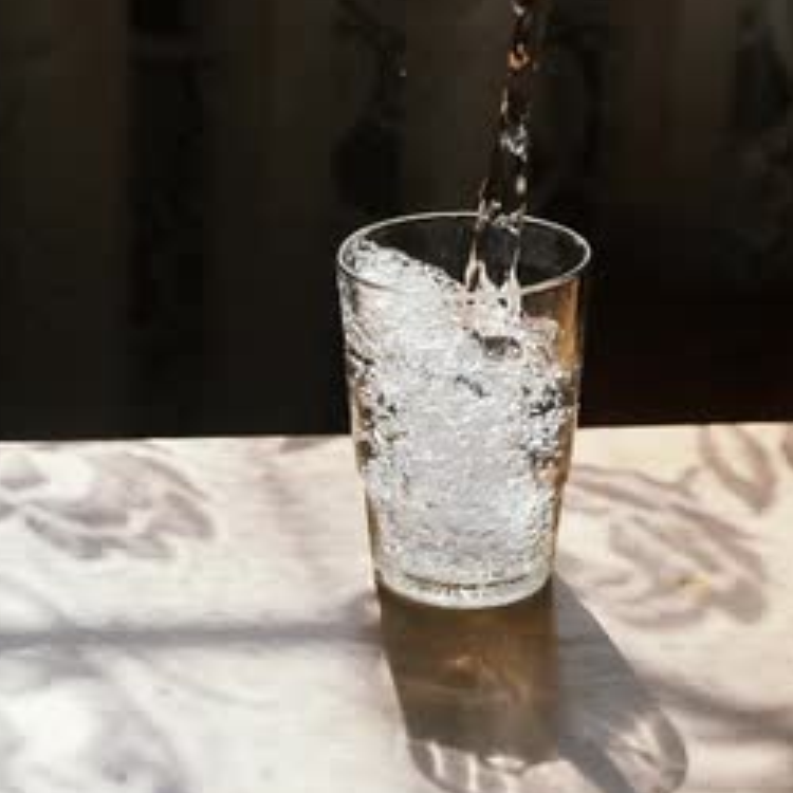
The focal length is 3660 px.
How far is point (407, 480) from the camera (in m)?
1.16
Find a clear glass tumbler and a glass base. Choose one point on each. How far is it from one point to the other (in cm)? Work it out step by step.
Clear glass tumbler: pixel (461, 404), depth ≈ 114.9 cm
Glass base: pixel (461, 591), depth ≈ 117.5 cm
Difference across the image ≈ 6.0 cm
Depth difference = 117.5 − 114.9 = 2.6 cm
Distance = √(difference across the image² + depth difference²) = √(6.0² + 2.6²) = 6.5 cm
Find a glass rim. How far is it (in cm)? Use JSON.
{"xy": [467, 217], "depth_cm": 120.8}
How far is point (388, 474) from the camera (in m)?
1.17
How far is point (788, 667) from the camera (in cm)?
114.2
